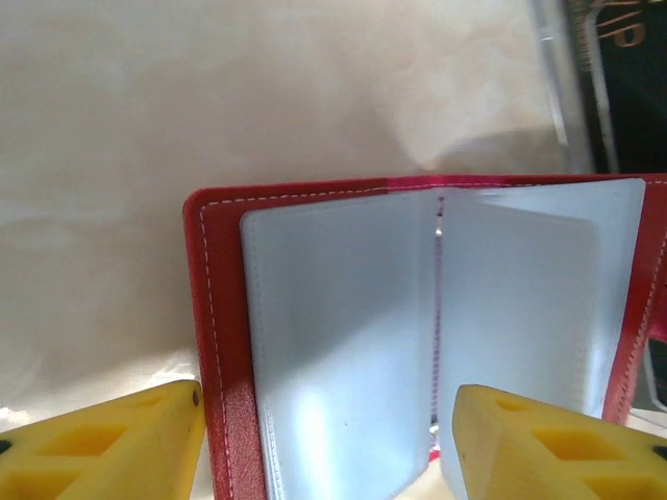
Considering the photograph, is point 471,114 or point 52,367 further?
point 471,114

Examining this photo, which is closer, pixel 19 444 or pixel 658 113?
pixel 19 444

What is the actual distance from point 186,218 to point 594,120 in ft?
0.451

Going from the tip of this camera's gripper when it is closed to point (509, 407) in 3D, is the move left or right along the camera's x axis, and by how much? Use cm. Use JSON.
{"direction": "right", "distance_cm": 3.5}

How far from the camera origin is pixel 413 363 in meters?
0.122

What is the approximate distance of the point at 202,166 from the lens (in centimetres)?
10.1

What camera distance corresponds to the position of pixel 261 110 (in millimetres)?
104

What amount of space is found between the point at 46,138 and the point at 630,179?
0.155 m

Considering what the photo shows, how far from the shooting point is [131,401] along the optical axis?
0.079 metres

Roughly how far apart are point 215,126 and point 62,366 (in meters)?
0.069

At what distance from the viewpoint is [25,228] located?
0.090 m

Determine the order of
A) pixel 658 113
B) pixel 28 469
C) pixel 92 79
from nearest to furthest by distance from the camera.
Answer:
pixel 28 469, pixel 92 79, pixel 658 113

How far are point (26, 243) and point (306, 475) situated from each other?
8.9 cm

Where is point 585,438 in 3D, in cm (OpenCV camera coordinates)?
(4.4, 3.2, 7.0)

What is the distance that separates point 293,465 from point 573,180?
0.116 metres

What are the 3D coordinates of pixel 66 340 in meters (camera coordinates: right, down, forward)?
(-0.063, 0.021, 0.098)

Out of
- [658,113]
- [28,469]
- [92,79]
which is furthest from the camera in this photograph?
[658,113]

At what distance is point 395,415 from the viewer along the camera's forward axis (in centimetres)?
12.2

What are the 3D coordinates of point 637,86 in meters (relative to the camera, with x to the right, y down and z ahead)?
(0.097, -0.052, 0.126)

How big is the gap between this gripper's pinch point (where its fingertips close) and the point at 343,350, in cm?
1.6

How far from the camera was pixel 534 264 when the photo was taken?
110 mm

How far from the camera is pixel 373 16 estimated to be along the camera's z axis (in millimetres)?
110

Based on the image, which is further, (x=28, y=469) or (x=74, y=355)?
(x=74, y=355)

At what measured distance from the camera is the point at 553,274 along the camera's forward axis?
0.108m

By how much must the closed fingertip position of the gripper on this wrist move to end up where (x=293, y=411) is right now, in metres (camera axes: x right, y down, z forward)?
(-0.009, 0.005, 0.008)

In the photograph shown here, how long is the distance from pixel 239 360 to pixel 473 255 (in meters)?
0.070

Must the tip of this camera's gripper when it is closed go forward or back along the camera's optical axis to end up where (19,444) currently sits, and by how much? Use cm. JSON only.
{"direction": "back", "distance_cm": 3.1}
